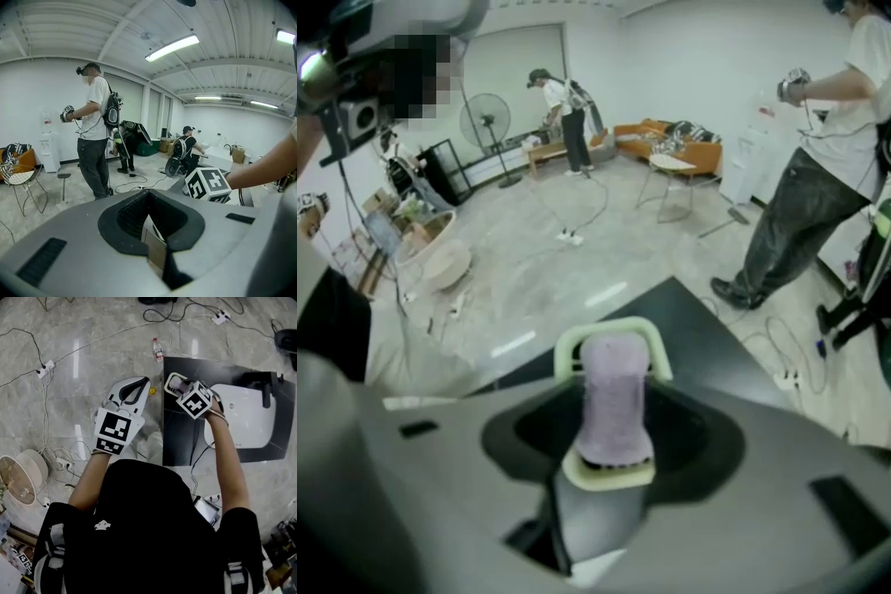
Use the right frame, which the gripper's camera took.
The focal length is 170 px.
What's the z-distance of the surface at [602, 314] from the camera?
1.05m
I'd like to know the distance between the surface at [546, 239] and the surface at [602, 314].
0.94m
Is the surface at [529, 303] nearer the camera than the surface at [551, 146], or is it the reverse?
the surface at [529, 303]
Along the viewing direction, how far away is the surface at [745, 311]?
0.89m
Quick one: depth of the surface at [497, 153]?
2.66m
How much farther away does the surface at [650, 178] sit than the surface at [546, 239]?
0.54m
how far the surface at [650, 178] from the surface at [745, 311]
2.16m
